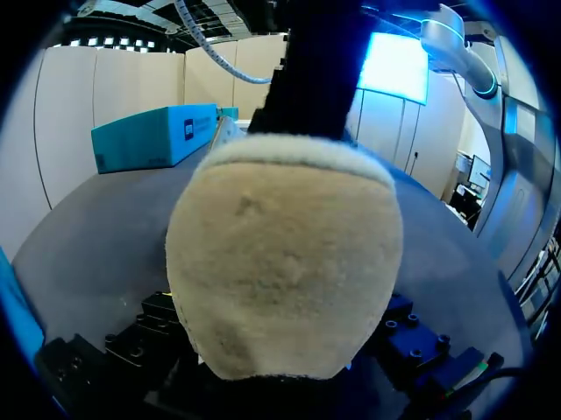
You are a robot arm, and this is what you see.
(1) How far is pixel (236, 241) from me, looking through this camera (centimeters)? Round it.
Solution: 4 cm.
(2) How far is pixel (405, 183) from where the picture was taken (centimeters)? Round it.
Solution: 39 cm.
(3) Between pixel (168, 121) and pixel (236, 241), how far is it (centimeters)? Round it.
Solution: 40 cm.
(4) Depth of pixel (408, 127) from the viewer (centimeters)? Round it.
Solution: 171 cm.
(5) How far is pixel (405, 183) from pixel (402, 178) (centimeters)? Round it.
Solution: 5 cm.
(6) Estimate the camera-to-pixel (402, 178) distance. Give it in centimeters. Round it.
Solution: 43 cm.
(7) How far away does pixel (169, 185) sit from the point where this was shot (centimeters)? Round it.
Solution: 29 cm.
